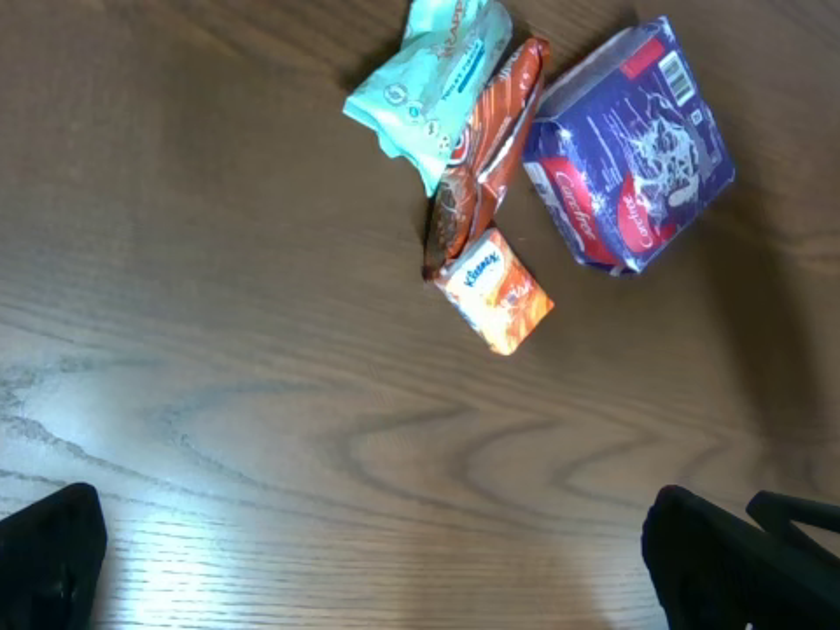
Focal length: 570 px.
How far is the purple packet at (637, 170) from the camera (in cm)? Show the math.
Physical size ≈ 13.3 cm
Endpoints: (579, 63), (673, 235)
Size in pixels = √((673 - 579)² + (235 - 63)²) = 196 px
Distance = focal length · physical size / size in pixels = 570 · 13.3 / 196 = 38.7 cm
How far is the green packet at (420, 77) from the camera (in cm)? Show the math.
Physical size ≈ 5.8 cm
Endpoints: (387, 61), (473, 104)
Size in pixels = √((473 - 387)² + (104 - 61)²) = 96 px
Distance = focal length · physical size / size in pixels = 570 · 5.8 / 96 = 34.4 cm
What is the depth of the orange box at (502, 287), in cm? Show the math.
Physical size ≈ 5.1 cm
Endpoints: (465, 319), (524, 270)
Size in pixels = √((524 - 465)² + (319 - 270)²) = 77 px
Distance = focal length · physical size / size in pixels = 570 · 5.1 / 77 = 37.8 cm
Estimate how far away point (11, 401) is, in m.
0.311
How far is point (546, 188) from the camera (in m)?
0.389
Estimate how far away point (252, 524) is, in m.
0.370
